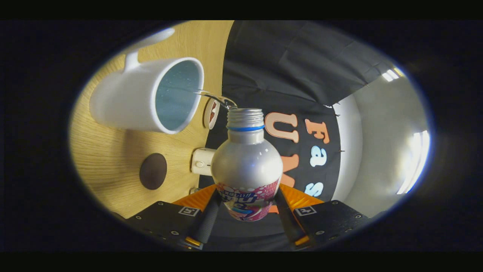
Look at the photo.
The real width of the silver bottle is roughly 6 cm.
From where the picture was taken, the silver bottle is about 9 cm away.
